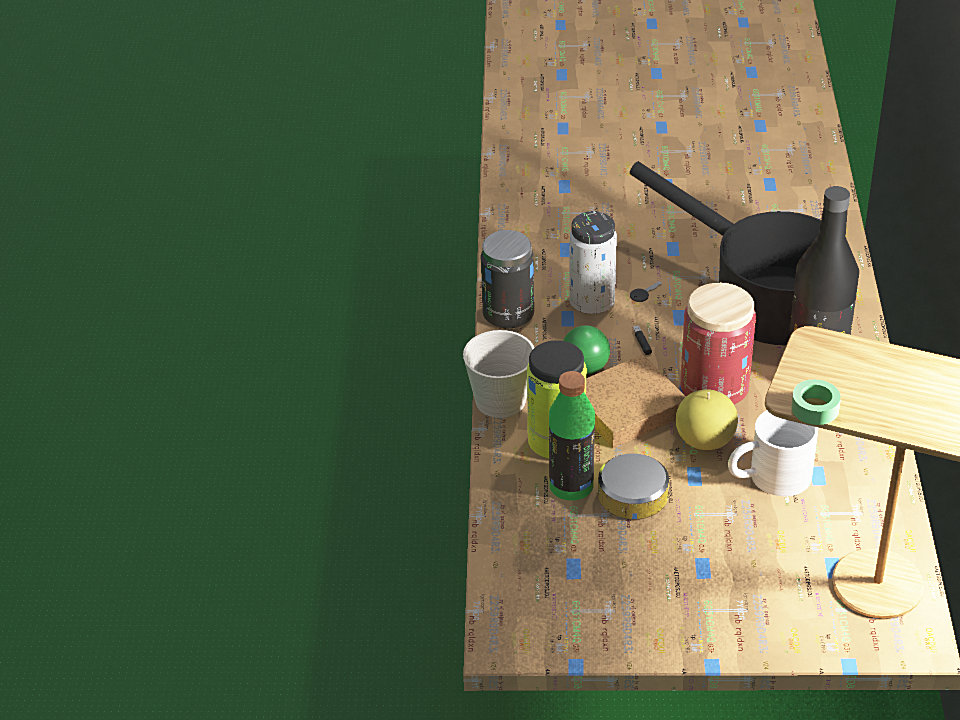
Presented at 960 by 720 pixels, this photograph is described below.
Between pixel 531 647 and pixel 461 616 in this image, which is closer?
pixel 531 647

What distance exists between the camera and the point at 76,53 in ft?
15.119

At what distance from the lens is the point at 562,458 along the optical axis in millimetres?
2192

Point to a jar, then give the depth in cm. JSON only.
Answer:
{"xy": [507, 279], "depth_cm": 241.6}

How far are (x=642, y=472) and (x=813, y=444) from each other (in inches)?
8.08

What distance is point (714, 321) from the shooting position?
2258 millimetres

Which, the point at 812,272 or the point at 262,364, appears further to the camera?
the point at 262,364

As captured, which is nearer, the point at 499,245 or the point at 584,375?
the point at 584,375

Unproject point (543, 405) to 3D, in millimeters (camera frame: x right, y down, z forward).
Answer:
(77, 55, 2228)

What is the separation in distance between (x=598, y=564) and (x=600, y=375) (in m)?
0.301

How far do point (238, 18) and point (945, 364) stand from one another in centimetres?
309.4

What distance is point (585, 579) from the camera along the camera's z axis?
7.023 feet

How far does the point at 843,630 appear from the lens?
207.3cm

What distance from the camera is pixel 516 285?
2.425 meters

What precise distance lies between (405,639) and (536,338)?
890mm

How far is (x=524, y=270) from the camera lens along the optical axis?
7.927 ft

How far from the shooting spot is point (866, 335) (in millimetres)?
2448

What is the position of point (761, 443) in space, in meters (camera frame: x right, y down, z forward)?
(0.335, 0.099, 2.197)

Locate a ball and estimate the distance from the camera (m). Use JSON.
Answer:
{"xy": [590, 346], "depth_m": 2.363}
